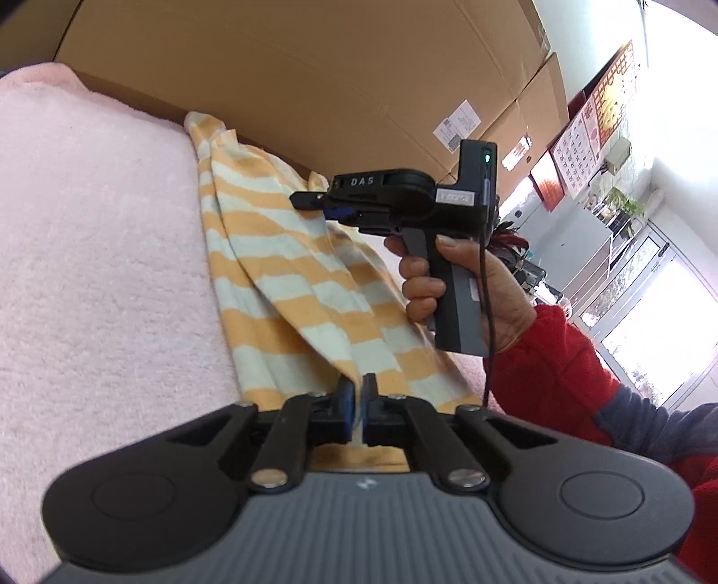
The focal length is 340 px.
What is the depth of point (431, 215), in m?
0.255
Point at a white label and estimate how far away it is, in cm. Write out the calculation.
Position in the image: (444, 195)
Edge pixels: (435, 195), (474, 199)
Span in the image = sqrt((474 - 435)^2 + (199 - 195)^2) = 39 px
Physical span: about 3.0 cm
Depth = focal length * physical span / span in the image = 340 * 3.0 / 39 = 26.2 cm
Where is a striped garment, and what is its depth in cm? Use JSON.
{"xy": [313, 307], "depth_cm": 19.6}
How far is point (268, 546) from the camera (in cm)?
4.1
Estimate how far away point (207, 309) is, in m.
0.166
